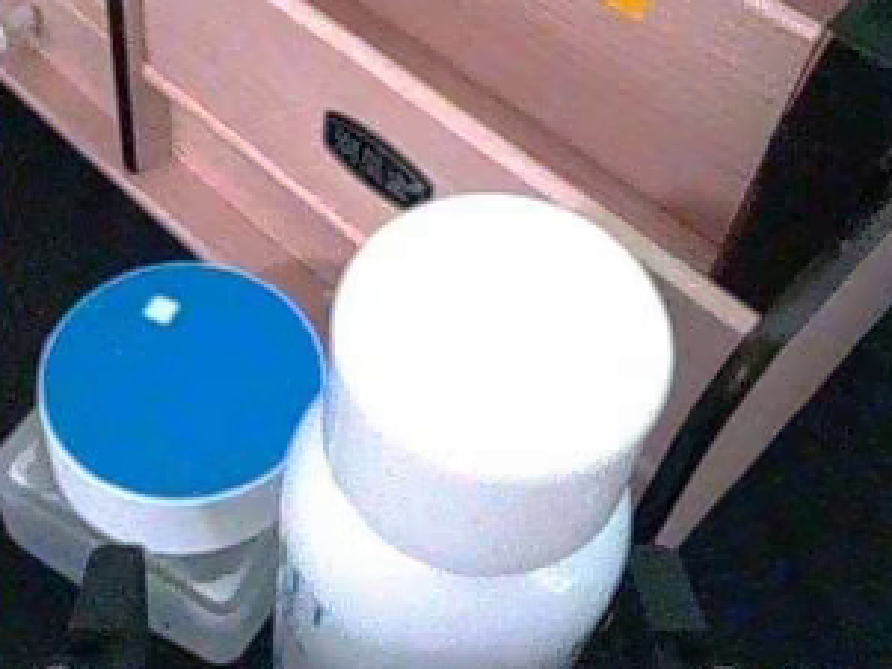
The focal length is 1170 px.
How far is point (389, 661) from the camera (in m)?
0.137
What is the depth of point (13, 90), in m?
0.342
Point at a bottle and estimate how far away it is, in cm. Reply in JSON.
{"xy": [457, 486], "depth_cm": 11.3}
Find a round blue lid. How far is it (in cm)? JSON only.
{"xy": [179, 377], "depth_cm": 21.8}
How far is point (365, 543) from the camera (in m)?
0.130
